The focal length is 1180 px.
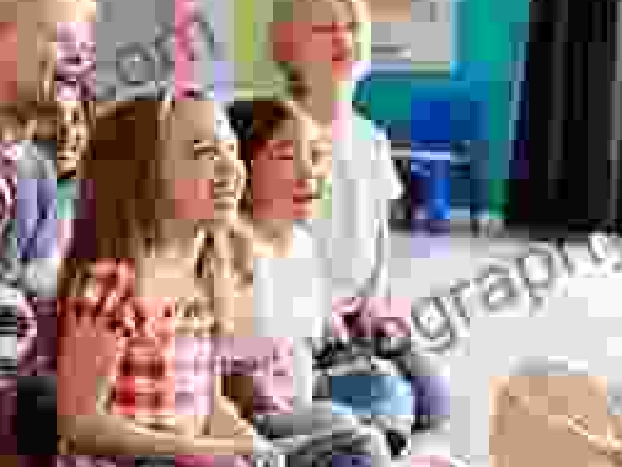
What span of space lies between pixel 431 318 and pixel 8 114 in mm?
1502

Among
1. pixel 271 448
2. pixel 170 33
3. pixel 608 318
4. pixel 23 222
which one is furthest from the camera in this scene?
pixel 170 33

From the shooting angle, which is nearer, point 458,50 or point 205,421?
point 205,421

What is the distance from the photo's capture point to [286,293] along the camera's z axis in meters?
1.60

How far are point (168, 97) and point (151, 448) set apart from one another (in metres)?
0.40

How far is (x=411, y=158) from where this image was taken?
4.53 meters

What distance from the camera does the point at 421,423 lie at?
2033mm

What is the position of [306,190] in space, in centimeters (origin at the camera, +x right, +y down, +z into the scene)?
(-1, -6, 161)

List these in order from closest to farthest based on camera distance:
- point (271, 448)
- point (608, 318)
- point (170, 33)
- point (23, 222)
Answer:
point (271, 448), point (23, 222), point (608, 318), point (170, 33)

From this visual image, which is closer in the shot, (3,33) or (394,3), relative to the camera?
(3,33)

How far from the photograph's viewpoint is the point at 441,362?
8.11 feet

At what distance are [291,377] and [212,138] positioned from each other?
17.0 inches

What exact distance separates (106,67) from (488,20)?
1513 millimetres

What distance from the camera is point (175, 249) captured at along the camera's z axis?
134cm

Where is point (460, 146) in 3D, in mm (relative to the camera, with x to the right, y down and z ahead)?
(584, -341, 4659)

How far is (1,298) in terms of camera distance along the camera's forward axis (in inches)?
44.2

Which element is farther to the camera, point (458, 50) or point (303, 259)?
point (458, 50)

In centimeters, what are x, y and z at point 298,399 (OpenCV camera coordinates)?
(-2, 23, 162)

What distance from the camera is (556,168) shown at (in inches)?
173

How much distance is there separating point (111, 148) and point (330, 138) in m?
0.66

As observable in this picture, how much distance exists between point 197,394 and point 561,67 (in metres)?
3.27

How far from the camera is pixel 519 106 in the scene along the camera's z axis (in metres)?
4.47

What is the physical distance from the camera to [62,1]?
63.3 inches
